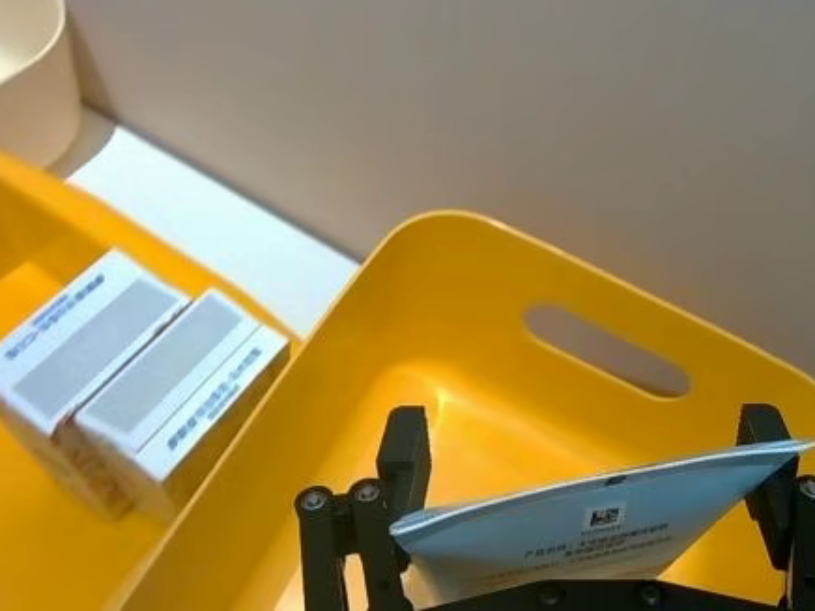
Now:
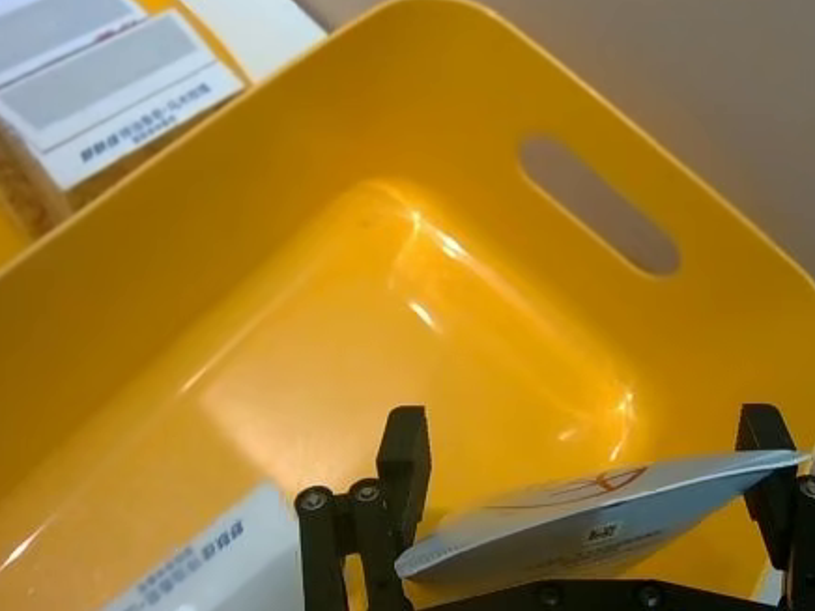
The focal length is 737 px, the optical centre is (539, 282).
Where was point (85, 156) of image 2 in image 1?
[171, 444]
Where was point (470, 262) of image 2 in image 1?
[497, 419]
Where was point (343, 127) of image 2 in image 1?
[366, 338]
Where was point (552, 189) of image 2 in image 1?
[559, 341]
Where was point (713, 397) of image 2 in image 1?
hidden
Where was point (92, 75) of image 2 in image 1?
[160, 369]
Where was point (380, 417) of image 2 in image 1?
hidden
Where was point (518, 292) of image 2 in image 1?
[548, 435]
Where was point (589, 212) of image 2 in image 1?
[598, 353]
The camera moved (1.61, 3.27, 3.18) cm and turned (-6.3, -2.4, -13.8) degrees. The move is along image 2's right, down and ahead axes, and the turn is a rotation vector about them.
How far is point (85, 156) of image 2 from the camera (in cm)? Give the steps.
Same point in image 1: (171, 444)
Lens distortion: small
Without the rotation = (171, 444) rotated by (6.3, 2.4, 13.8) degrees = (195, 274)
Shift in y = 274 − 156 = 118 px
Pixels from centre = 274 − 282 = -8 px
Depth = (focal length × move down − pixels from centre × move ahead) ÷ shift = (737 × 3.27 − (-8) × 3.18) ÷ 118 = (2409.99 − (-25.44)) ÷ 118 = 2435.43 ÷ 118 = 20.6 cm
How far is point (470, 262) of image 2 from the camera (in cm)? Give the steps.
Same point in image 1: (497, 419)
Lens distortion: small
Without the rotation = (497, 419) rotated by (6.3, 2.4, 13.8) degrees = (507, 327)
Shift in y = 327 − 262 = 65 px
Pixels from centre = 327 − 282 = 45 px
Depth = (focal length × move down − pixels from centre × move ahead) ÷ shift = (737 × 3.27 − 45 × 3.18) ÷ 65 = (2409.99 − 143.1) ÷ 65 = 2266.89 ÷ 65 = 34.9 cm
